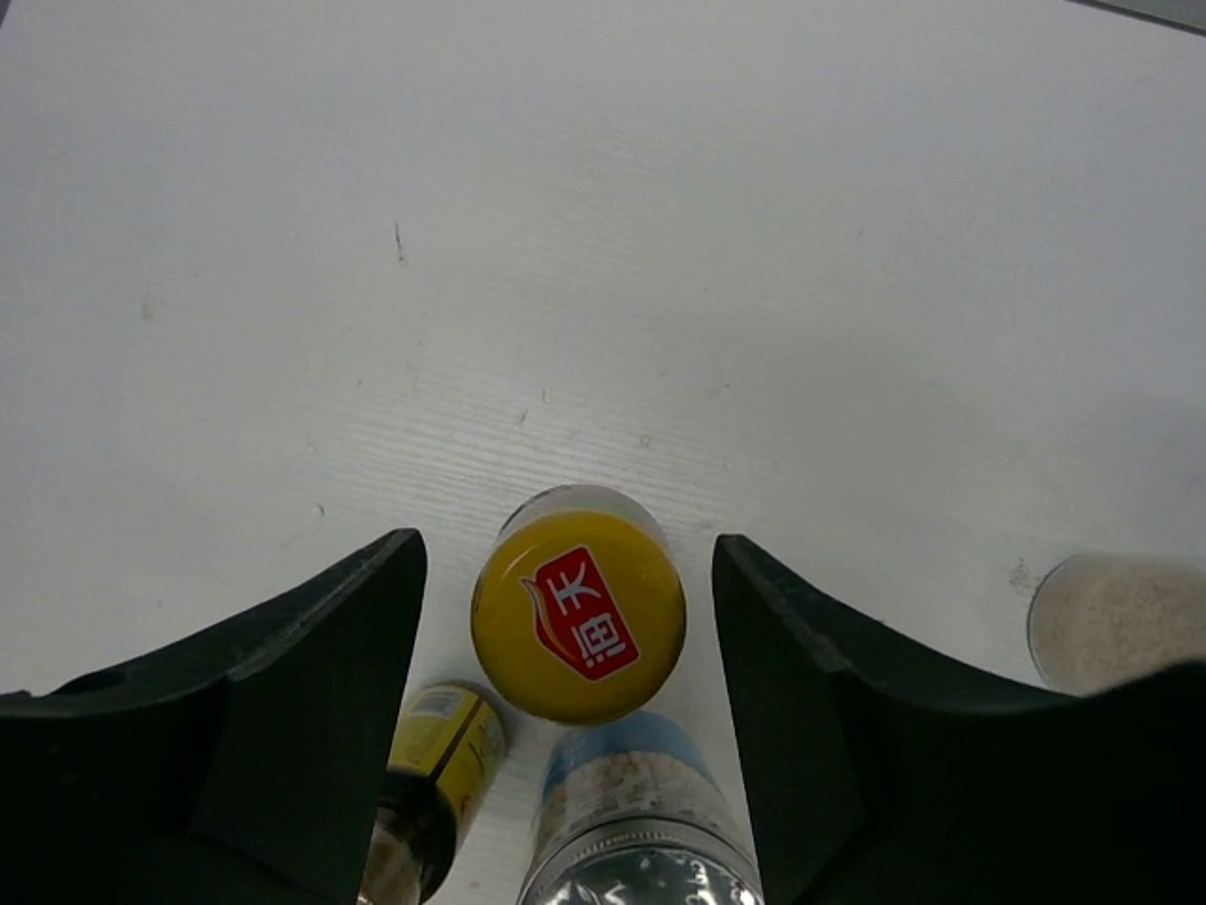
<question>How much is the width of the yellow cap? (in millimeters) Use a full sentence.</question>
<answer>The physical width of the yellow cap comes out to 32 mm.</answer>
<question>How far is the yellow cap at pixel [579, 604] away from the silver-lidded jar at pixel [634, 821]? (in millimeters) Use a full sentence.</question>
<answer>The distance from the yellow cap at pixel [579, 604] to the silver-lidded jar at pixel [634, 821] is 71 mm.</answer>
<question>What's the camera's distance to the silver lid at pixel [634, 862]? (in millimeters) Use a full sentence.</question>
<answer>In camera coordinates, the silver lid at pixel [634, 862] has a depth of 144 mm.</answer>
